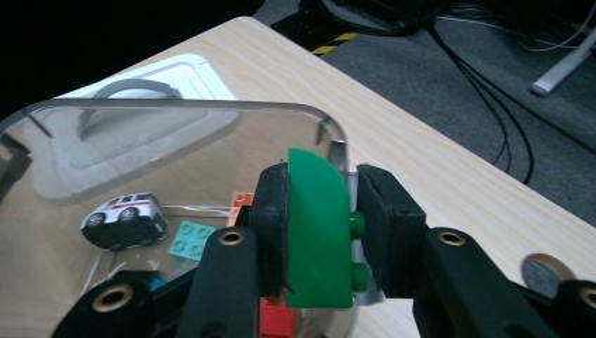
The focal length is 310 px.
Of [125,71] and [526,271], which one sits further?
[125,71]

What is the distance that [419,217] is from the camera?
0.073m

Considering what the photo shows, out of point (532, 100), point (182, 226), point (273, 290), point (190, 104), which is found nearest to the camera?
point (273, 290)

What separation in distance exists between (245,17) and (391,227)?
21.12 inches

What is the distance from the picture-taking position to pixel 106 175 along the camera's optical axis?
12.87 inches

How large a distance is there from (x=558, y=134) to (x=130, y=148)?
4.976ft

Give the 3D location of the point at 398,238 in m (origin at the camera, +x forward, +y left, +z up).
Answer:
(0.074, -0.025, -0.017)

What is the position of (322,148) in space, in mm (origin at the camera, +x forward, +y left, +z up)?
(215, -18, 14)

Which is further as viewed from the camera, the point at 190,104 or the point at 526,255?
the point at 526,255

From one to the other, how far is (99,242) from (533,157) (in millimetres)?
1395

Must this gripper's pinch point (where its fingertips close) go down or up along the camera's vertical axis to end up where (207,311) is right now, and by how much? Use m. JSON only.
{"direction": "down", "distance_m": 0.017}

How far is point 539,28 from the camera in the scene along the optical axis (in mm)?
1486

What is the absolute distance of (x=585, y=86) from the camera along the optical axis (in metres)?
1.376

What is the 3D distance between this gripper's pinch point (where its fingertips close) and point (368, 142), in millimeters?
270

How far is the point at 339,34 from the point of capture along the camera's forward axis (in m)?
1.583

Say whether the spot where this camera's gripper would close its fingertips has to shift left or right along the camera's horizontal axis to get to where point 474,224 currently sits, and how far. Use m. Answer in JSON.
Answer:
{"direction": "right", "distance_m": 0.170}

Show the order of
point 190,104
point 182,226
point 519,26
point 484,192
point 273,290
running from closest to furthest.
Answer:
point 273,290 → point 190,104 → point 182,226 → point 484,192 → point 519,26

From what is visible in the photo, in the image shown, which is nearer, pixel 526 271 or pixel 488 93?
pixel 526 271

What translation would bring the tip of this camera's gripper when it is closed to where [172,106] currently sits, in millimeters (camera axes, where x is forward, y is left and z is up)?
(108, 99, 52)

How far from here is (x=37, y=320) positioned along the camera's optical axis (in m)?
0.256

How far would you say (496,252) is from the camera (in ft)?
0.952

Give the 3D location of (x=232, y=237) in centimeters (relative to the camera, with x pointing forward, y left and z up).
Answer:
(7.1, 1.5, -1.6)

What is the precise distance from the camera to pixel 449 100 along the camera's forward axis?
4.327ft

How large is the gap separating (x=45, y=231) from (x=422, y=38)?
5.656ft

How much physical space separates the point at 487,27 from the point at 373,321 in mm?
1909

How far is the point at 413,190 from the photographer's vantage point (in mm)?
329

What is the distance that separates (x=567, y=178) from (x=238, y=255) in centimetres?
143.5
